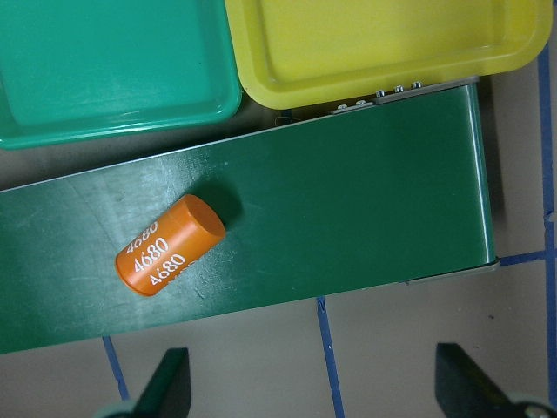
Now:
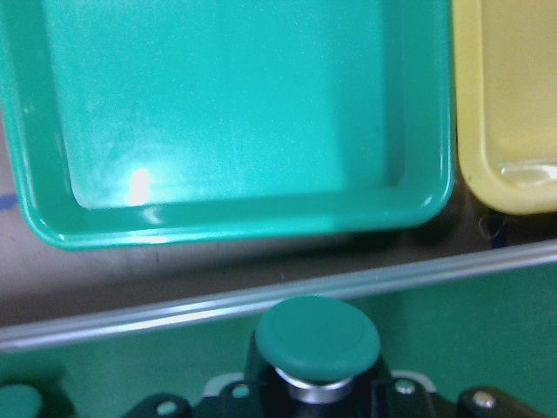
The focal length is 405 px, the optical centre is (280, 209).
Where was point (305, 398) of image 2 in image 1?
moved
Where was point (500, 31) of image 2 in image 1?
out of view
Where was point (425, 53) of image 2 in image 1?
out of view
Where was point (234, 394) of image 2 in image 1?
on the gripper
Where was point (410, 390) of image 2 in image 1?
on the gripper
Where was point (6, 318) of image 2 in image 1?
out of view
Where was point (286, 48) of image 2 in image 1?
out of view
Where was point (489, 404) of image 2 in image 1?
on the gripper
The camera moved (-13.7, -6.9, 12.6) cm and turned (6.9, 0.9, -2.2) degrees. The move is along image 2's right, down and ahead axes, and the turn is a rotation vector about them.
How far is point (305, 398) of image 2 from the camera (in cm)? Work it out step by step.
Same point in image 1: it moved, so can't triangulate
Estimated depth ≈ 11.0 cm
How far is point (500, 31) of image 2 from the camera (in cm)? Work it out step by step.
Same point in image 1: out of view, so can't triangulate
Estimated depth ≈ 24.4 cm
